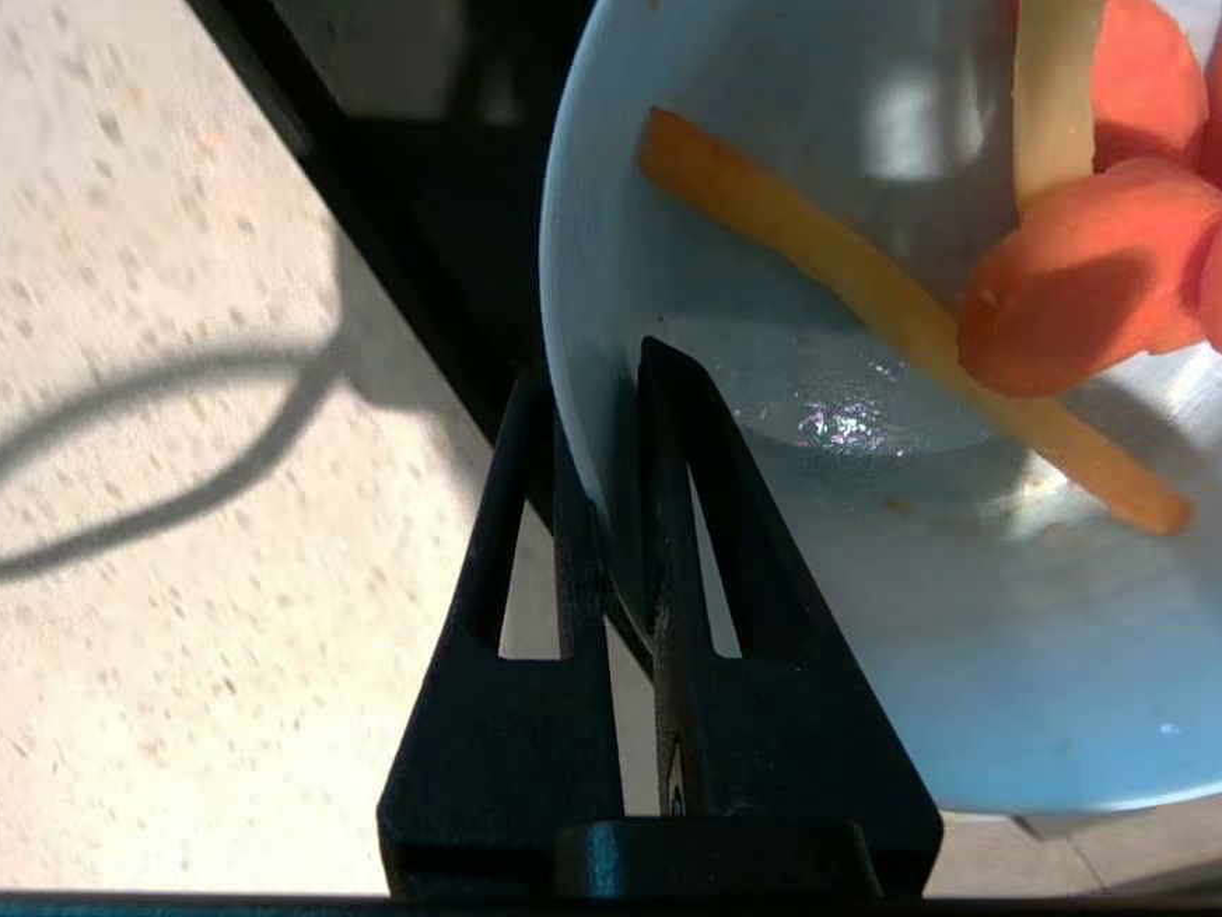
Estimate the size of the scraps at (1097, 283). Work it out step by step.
True span ~ 2.6 cm
Edges: (1061, 185), (1125, 358)
Span in the image = sqrt((1125 - 1061)**2 + (358 - 185)**2) = 184 px
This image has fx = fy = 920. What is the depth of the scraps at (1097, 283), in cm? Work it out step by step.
Distance = focal length * true span / span in the image = 920 * 2.6 / 184 = 13.0 cm
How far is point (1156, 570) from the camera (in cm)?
14.0
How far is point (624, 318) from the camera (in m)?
0.134
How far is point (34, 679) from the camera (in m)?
0.219
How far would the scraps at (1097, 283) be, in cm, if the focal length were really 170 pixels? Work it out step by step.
Distance = focal length * true span / span in the image = 170 * 2.6 / 184 = 2.4 cm
